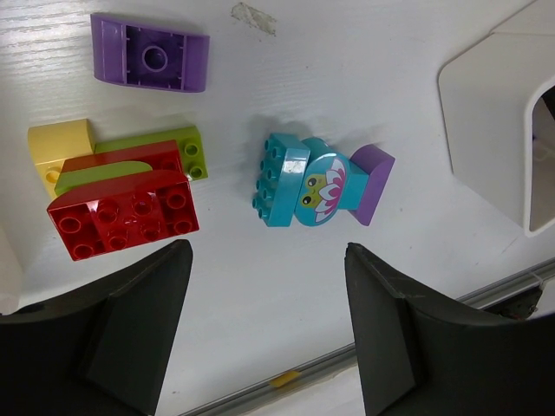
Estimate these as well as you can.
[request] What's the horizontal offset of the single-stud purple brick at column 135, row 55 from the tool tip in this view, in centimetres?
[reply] I'd say 7.1 centimetres left.
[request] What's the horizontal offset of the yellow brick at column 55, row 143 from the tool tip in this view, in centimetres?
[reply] I'd say 12.2 centimetres left.
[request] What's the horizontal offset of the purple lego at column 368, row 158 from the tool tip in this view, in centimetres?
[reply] I'd say 7.9 centimetres right.
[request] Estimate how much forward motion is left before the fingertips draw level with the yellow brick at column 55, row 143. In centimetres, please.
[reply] 6.9 centimetres along the approach axis.
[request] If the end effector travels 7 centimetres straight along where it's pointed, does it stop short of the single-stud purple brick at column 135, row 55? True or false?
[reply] True.
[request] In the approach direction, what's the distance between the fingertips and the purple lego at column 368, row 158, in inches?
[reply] About 5.0 inches, forward only.
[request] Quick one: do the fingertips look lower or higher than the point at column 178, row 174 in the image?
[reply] The fingertips are lower in the image.
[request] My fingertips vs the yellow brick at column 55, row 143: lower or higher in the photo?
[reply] In the photo, the fingertips appear lower than the yellow brick at column 55, row 143.
